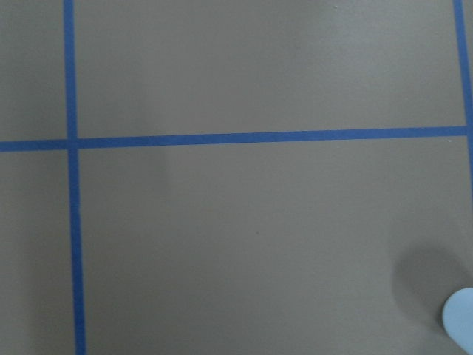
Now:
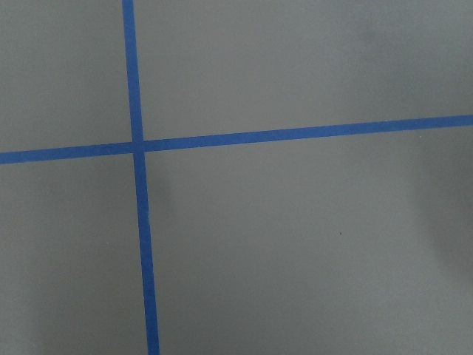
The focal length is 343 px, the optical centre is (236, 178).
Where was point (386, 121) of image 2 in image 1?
[307, 130]
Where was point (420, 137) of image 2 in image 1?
[337, 145]
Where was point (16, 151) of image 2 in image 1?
out of view
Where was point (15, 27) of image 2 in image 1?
out of view
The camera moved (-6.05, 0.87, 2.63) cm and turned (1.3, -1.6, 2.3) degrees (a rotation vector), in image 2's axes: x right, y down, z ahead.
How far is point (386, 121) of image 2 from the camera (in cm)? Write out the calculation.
In image 1: (307, 130)
Lens distortion: small
Corrected for the turn = (307, 130) rotated by (-1.3, 1.6, -2.3) degrees = (315, 135)
Disparity in x = 315 - 386 = -71 px
Pixels from centre = 315 - 236 = 79 px
Depth = (focal length * move right - pixels from centre * move ahead) / disparity = (343 * (-6.05) - 79 * 2.63) / (-71) = (-2075.15 - 207.77) / (-71) = -2282.92 / (-71) = 32.2 cm
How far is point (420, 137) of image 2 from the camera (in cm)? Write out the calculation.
In image 1: (337, 145)
Lens distortion: small
Corrected for the turn = (337, 145) rotated by (-1.3, 1.6, -2.3) degrees = (346, 148)
Disparity in x = 346 - 420 = -74 px
Pixels from centre = 346 - 236 = 110 px
Depth = (focal length * move right - pixels from centre * move ahead) / disparity = (343 * (-6.05) - 110 * 2.63) / (-74) = (-2075.15 - 289.3) / (-74) = -2364.45 / (-74) = 32.0 cm
